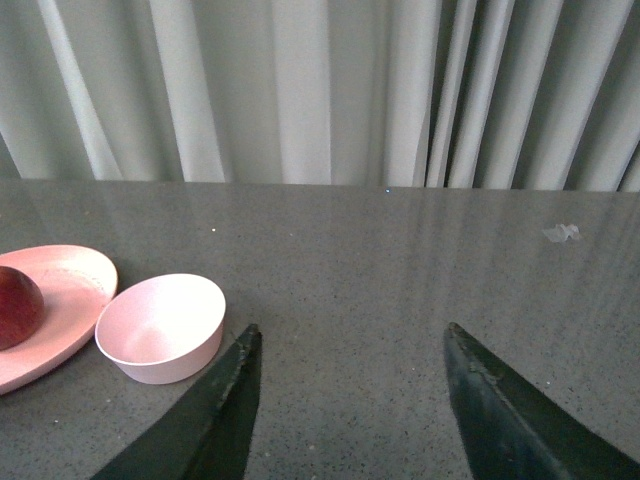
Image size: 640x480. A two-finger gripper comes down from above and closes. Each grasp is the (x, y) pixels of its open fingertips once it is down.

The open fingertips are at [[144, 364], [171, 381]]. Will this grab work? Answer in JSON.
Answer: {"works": false, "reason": "too_narrow"}

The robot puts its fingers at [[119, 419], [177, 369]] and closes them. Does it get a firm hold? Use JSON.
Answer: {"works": false, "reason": "slips"}

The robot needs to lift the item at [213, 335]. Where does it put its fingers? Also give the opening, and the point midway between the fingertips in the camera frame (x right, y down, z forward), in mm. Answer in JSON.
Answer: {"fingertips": [[92, 362], [134, 348]], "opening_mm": 37, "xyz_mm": [-197, 105, 376]}

